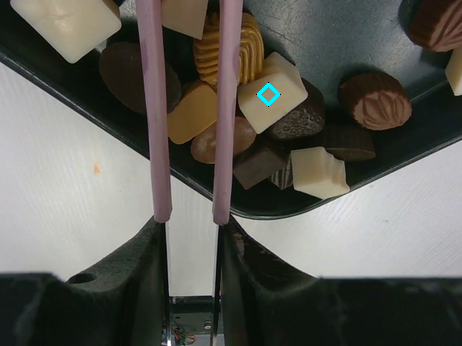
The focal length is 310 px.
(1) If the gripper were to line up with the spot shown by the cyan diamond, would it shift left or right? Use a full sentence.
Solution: The lateral correction needed for the spot shown by the cyan diamond is to the right.
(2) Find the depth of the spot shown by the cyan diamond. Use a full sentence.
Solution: In camera coordinates, the spot shown by the cyan diamond has a depth of 0.127 m.
